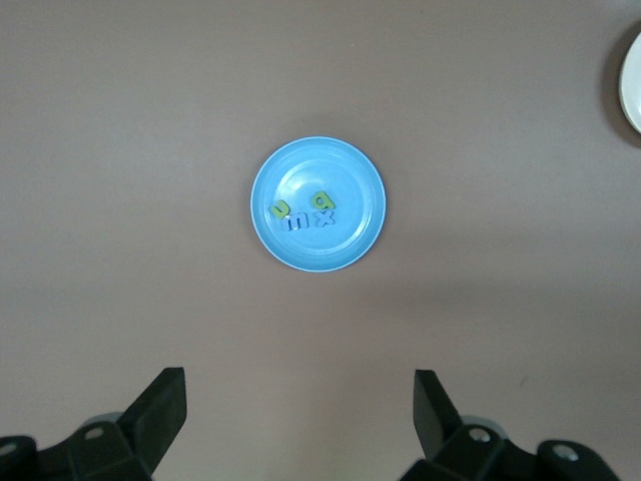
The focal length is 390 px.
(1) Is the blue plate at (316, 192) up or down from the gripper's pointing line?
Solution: Up
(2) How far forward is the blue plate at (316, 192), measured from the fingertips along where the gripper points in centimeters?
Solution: Roughly 43.7 cm
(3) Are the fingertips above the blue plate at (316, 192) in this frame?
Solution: No
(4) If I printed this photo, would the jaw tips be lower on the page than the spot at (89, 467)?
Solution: No
